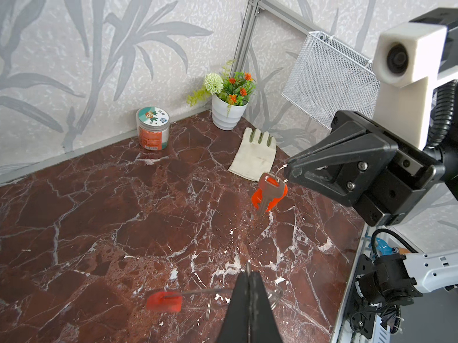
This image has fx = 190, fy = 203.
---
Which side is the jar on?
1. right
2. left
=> 2
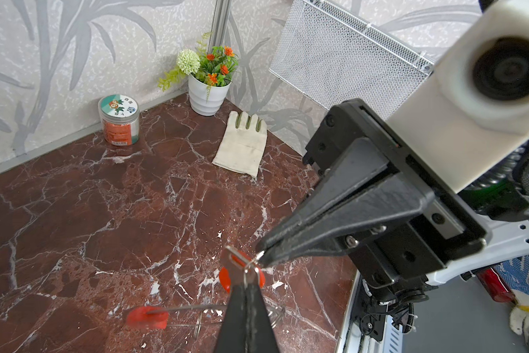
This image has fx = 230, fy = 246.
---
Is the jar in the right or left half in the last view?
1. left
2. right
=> 1
